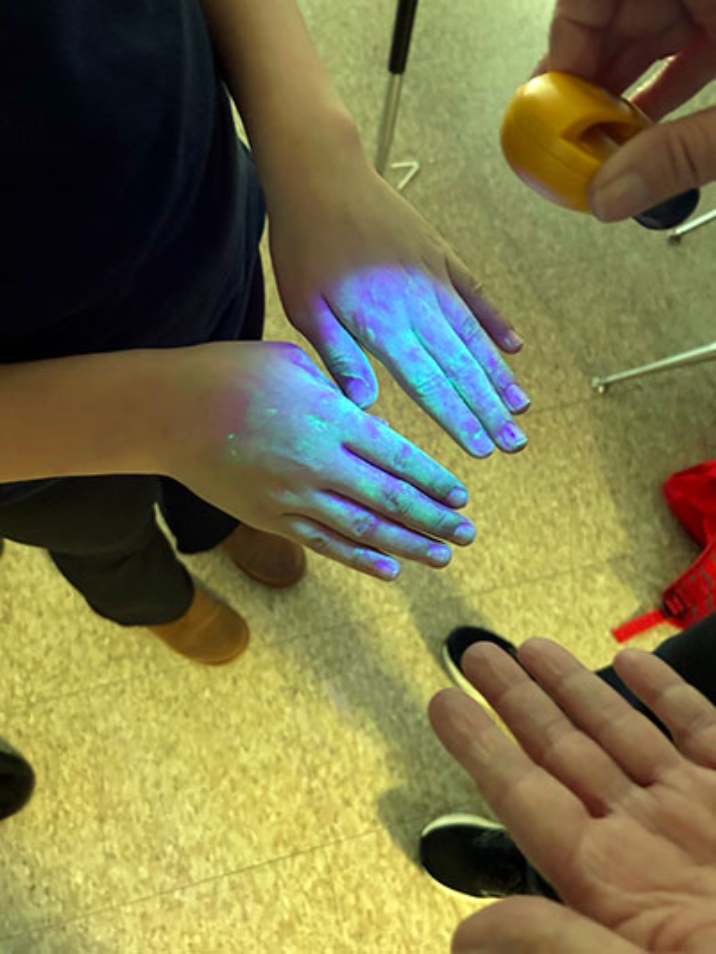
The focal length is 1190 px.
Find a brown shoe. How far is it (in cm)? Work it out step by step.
Pixel: (206, 630)
Endpoints: (145, 627), (247, 634)
Size in the image = sqrt((247 - 145)^2 + (634 - 627)^2) = 102 px
Real size: about 10.9 cm
Distance = focal length * real size / size in the image = 1190 * 10.9 / 102 = 127.2 cm
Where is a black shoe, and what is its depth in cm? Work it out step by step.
Pixel: (473, 858)
Endpoints: (421, 834), (528, 886)
Size in the image = sqrt((528 - 421)^2 + (886 - 834)^2) = 119 px
Real size: about 12.1 cm
Distance = focal length * real size / size in the image = 1190 * 12.1 / 119 = 121.0 cm
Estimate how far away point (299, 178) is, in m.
0.84
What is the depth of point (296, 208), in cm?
84.8
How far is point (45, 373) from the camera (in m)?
0.77
